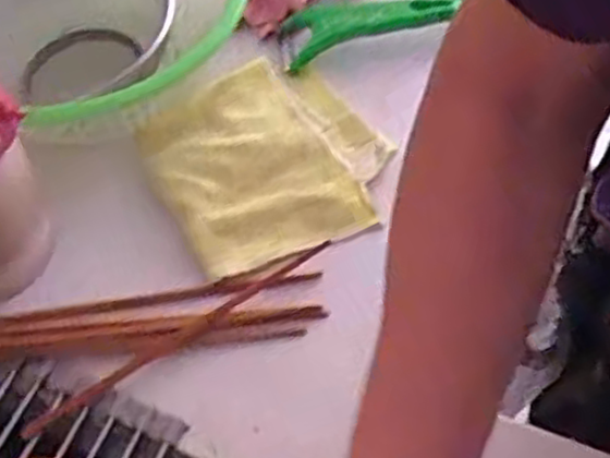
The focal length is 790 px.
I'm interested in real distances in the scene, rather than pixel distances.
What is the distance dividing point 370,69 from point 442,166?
0.31m

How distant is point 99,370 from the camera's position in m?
0.51

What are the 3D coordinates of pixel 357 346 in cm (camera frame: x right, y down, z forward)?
(3.4, 7.6, 52.4)

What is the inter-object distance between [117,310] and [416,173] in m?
0.27

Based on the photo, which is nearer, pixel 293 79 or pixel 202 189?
pixel 202 189

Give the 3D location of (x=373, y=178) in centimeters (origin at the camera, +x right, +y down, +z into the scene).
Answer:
(4.9, -3.8, 59.3)

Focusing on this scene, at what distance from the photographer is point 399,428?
353 millimetres

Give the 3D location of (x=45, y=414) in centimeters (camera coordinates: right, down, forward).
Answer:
(-16.8, 12.0, 49.8)

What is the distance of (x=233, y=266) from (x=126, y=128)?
0.482ft

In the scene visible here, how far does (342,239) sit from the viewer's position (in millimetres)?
566

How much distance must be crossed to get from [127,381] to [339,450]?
5.56 inches

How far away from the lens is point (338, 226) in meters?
0.57

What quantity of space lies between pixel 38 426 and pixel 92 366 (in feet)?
0.16

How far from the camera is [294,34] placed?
2.281ft

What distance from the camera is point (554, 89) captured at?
1.106ft

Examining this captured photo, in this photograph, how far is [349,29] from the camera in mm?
662

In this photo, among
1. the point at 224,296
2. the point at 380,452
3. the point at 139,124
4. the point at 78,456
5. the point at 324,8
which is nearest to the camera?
the point at 380,452

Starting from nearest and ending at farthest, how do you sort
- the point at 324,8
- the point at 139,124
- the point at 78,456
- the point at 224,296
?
the point at 78,456 < the point at 224,296 < the point at 139,124 < the point at 324,8

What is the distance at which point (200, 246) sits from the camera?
0.56 metres

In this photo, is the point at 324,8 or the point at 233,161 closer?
the point at 233,161

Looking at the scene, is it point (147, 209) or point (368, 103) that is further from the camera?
point (368, 103)

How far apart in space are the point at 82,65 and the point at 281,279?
0.990 feet

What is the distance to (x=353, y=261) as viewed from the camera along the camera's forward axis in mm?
554
